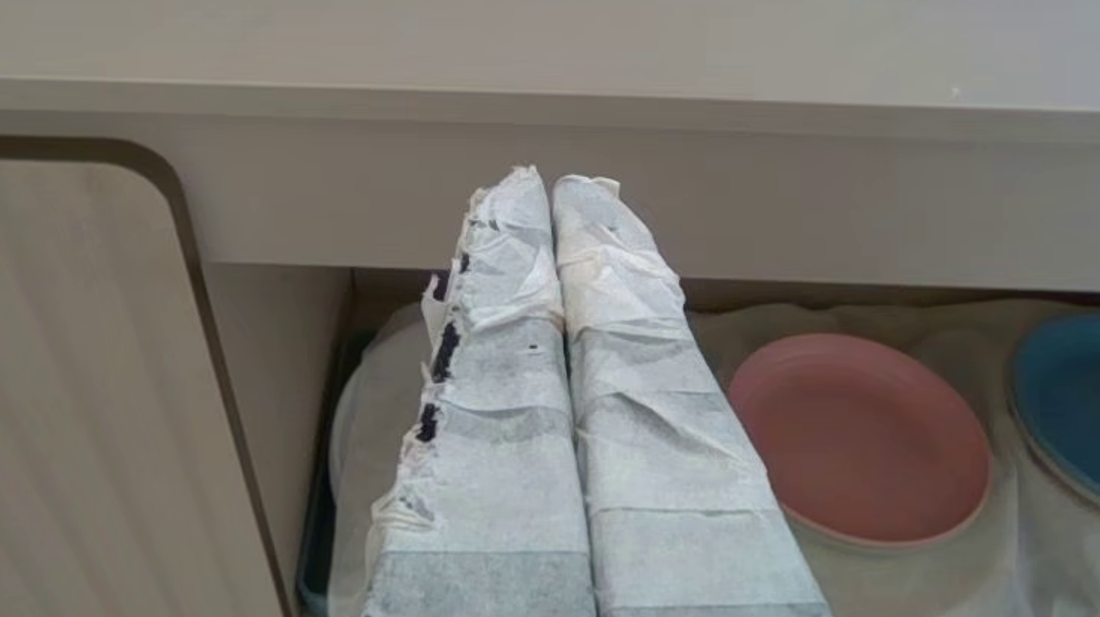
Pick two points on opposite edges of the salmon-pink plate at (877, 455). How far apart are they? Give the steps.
Real size ≈ 18.0 cm
Edge pixels: (817, 333), (920, 541)
Size in the image = √((920 − 817)² + (541 − 333)²) = 232 px
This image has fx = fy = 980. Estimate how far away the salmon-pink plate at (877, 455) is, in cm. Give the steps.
Depth = focal length × real size ÷ size in the image = 980 × 18.0 ÷ 232 = 76.0 cm
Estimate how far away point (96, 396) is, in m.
0.486
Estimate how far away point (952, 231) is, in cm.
40.6
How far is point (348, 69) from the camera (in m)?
0.367
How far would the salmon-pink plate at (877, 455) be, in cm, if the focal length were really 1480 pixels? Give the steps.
Depth = focal length × real size ÷ size in the image = 1480 × 18.0 ÷ 232 = 114.8 cm
